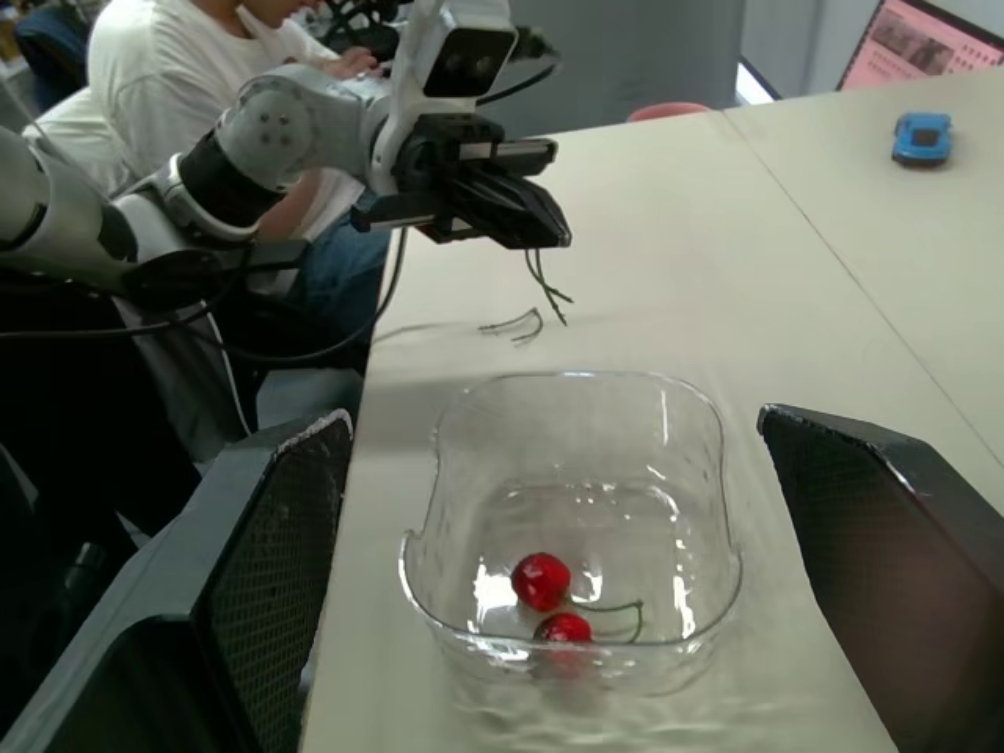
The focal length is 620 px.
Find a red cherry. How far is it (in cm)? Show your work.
Pixel: (542, 579)
Opposite edges: (515, 568), (565, 593)
Size in pixels = √((565 − 515)² + (593 − 568)²) = 56 px
True size ≈ 2.9 cm
Distance = focal length × true size ÷ size in pixels = 620 × 2.9 ÷ 56 = 32.1 cm
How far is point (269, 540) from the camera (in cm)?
6.8
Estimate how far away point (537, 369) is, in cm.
46.5
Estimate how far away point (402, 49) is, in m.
0.30
